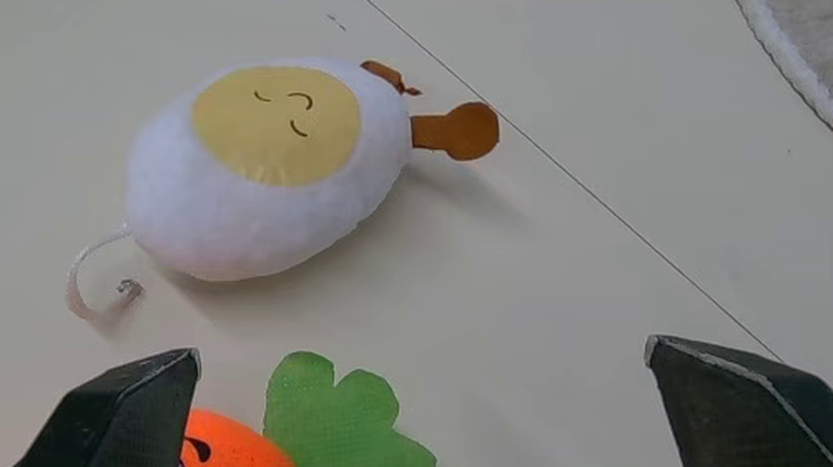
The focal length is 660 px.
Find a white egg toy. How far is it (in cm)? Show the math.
Position in the image: (263, 167)
Edges: (206, 82), (310, 257)
Size in the image = √((310 - 206)² + (257 - 82)²) = 204 px
Actual size ≈ 6.3 cm
Depth = focal length · actual size / size in the image = 660 · 6.3 / 204 = 20.4 cm
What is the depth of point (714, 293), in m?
0.244
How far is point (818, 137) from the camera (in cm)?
30.2
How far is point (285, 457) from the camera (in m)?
0.161
